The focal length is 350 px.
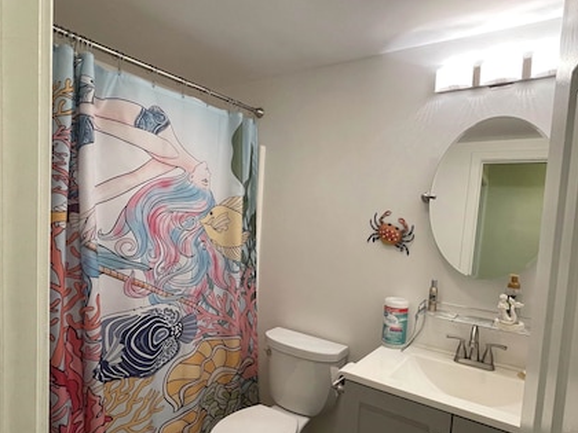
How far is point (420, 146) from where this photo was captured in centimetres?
166

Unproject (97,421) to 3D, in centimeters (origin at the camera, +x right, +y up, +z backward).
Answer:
(-74, -80, -138)

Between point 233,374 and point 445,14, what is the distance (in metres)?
2.03

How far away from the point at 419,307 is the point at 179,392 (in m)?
1.25

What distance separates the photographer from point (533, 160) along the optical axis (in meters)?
1.38

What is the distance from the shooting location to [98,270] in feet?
4.67

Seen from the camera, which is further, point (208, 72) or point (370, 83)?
point (208, 72)

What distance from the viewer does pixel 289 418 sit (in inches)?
64.5

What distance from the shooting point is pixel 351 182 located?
6.07 feet

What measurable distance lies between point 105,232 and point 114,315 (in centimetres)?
35

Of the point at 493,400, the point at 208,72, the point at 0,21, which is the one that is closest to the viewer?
the point at 0,21

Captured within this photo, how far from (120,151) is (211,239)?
0.60 metres

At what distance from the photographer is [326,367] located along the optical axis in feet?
5.62

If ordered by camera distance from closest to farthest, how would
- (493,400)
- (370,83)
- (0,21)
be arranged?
(0,21)
(493,400)
(370,83)

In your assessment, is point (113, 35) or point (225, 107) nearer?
point (113, 35)

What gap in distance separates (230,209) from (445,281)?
1.17 metres

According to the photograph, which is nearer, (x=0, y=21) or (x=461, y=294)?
(x=0, y=21)

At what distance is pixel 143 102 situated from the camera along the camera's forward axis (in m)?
1.62

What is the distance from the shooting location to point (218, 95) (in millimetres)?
1866

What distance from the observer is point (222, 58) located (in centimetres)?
196

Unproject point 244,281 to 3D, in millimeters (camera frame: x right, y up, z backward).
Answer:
(-251, -386, -2064)

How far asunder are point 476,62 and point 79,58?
5.20 feet

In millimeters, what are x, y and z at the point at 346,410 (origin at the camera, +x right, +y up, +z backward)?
(225, -755, -1302)
